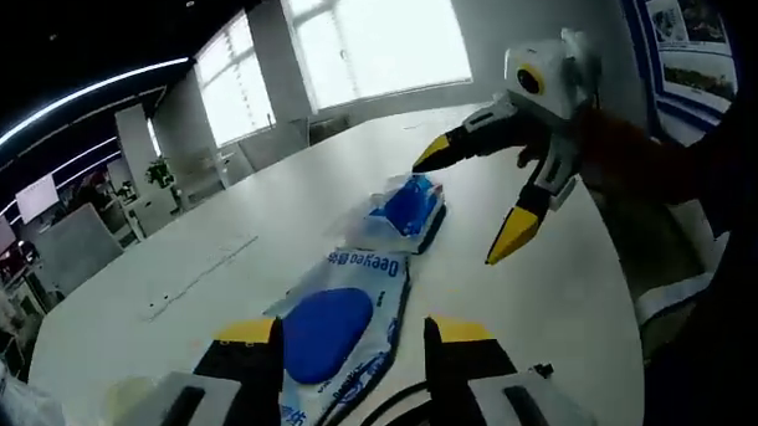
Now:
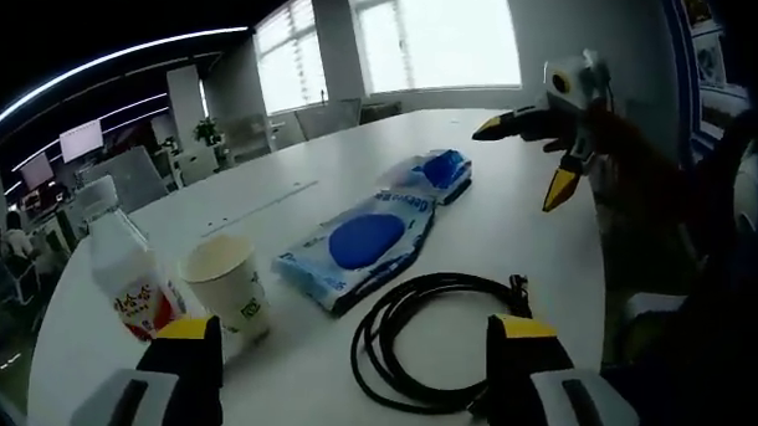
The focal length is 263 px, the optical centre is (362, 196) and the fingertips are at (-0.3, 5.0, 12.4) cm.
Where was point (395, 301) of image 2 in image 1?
out of view
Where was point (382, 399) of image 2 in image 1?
out of view
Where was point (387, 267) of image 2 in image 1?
[356, 381]
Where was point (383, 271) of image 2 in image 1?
[352, 389]
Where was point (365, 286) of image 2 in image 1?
[332, 416]
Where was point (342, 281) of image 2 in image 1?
[300, 411]
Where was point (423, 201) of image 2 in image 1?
[391, 262]
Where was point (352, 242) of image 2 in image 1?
[307, 341]
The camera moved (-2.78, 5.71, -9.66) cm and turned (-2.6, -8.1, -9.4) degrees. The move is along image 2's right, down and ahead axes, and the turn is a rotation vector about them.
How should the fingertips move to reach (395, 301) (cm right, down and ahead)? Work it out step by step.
Same point in image 1: out of view, so can't triangulate
Depth by eye: about 21.9 cm
Right of the camera: about 3.0 cm
Down from the camera: about 9.3 cm
From the fingertips = (right, down, depth) - fingertips = (3.0, 9.3, 21.9) - (-0.3, 5.0, 12.4) = (3.3, 4.3, 9.5) cm
Between the fingers? no
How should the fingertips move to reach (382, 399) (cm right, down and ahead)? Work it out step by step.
Same point in image 1: out of view, so can't triangulate
Depth by eye: about 13.7 cm
Right of the camera: about 1.3 cm
Down from the camera: about 13.6 cm
From the fingertips = (right, down, depth) - fingertips = (1.3, 13.6, 13.7) - (-0.3, 5.0, 12.4) = (1.6, 8.6, 1.3) cm
Between the fingers? no
